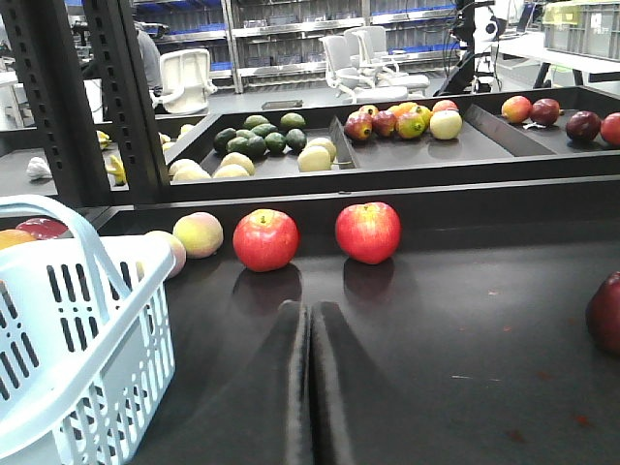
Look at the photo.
Side of the basket @ <87, 360> with respect to the end effector: left or right? Answer in JSON.
=> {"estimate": "left"}
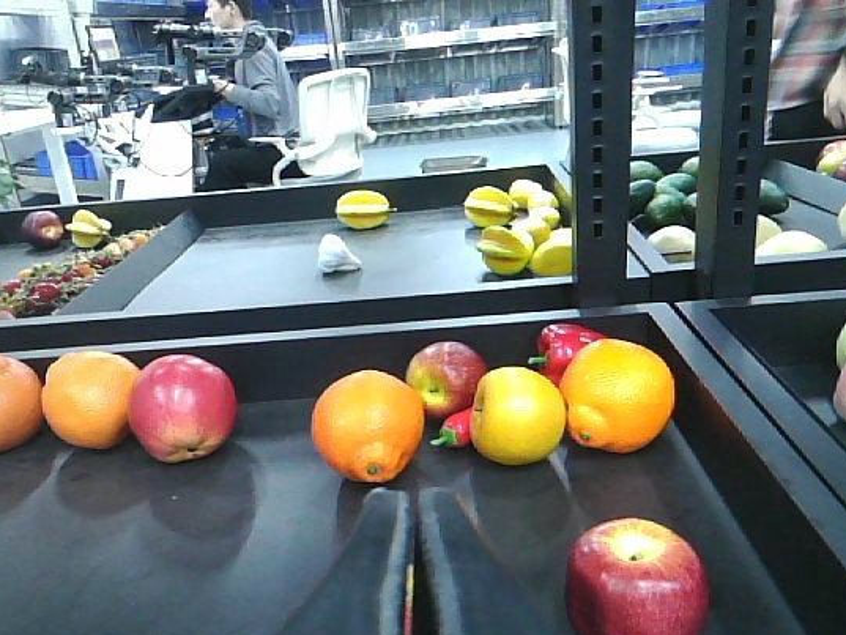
Side of the apple @ <637, 586> with respect to the end effector: left or right? Answer in JSON.
=> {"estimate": "right"}
